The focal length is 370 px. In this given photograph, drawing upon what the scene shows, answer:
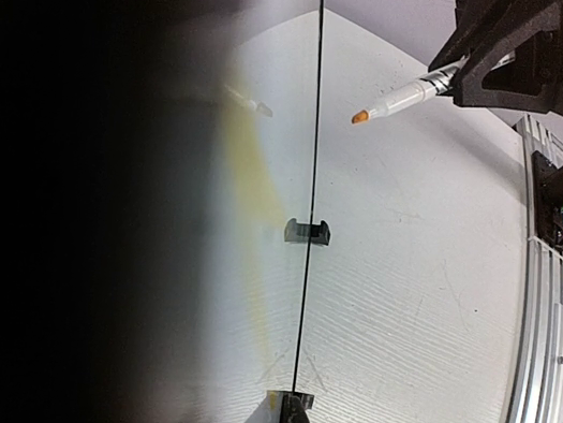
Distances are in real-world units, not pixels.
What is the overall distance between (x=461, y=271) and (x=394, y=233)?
0.332ft

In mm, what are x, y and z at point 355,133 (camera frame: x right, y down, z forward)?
(91, -96, 438)

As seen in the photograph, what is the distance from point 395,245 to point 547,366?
276 mm

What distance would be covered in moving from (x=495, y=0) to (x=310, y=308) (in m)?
0.280

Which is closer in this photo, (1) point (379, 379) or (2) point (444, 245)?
(1) point (379, 379)

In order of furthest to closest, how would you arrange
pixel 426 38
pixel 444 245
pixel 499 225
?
pixel 426 38, pixel 499 225, pixel 444 245

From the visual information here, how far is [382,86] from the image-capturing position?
1.650ft

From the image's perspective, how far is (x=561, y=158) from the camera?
60.0cm

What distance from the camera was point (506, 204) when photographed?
0.475 m

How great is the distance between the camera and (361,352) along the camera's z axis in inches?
12.51

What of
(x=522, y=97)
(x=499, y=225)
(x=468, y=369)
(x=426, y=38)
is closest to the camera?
(x=522, y=97)

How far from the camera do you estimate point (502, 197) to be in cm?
48.0

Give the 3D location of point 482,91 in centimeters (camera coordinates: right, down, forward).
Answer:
(9.1, -5.4, 14.3)

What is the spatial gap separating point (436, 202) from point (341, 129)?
0.150 metres

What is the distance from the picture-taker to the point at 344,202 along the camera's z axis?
388 mm

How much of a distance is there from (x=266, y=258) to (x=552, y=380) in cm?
40.8

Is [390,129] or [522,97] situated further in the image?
[390,129]

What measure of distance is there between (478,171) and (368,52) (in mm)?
253

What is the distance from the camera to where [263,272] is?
32.5cm

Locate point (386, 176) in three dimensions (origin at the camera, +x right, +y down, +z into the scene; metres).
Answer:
(0.125, -0.042, 0.422)

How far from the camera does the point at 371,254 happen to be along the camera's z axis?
36.7 centimetres

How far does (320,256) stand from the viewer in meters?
0.351

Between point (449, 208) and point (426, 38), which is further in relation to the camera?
point (426, 38)
